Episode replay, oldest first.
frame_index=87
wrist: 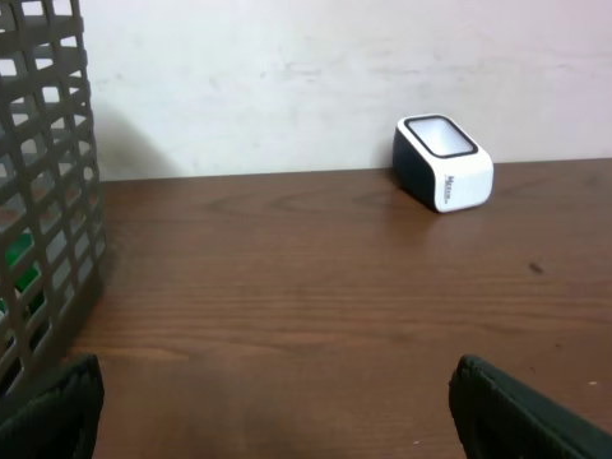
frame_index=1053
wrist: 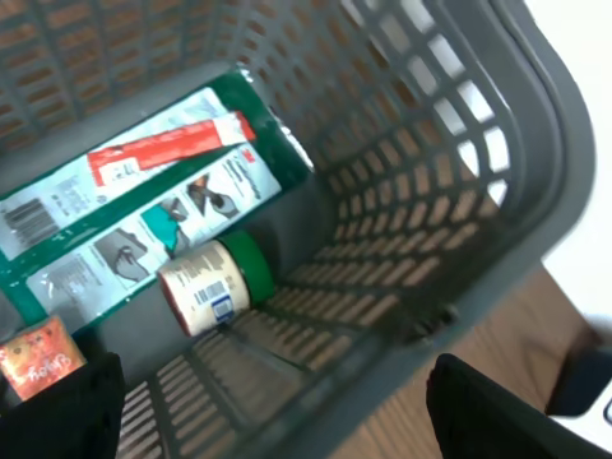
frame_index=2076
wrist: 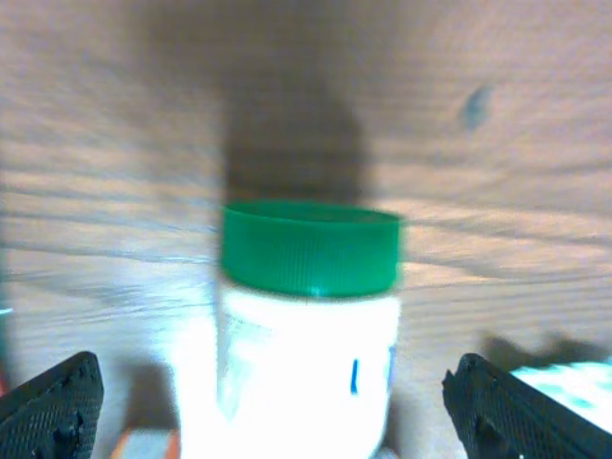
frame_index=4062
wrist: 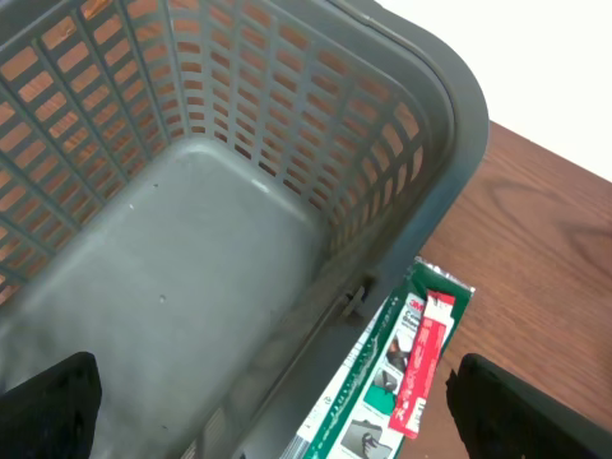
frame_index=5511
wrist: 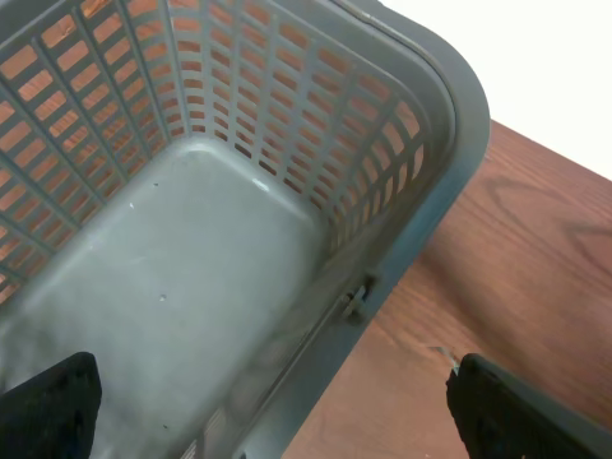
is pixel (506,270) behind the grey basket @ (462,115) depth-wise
yes

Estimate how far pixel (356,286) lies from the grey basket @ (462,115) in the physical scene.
around 114 mm

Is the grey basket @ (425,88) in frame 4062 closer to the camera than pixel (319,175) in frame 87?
yes

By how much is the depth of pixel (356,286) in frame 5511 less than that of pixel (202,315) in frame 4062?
226 mm

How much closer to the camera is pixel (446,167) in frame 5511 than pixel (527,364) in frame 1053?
333 mm

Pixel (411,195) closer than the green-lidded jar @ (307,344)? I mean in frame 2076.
no

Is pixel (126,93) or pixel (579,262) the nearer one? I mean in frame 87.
pixel (579,262)

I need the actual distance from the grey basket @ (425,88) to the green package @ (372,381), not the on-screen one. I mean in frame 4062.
around 307 mm

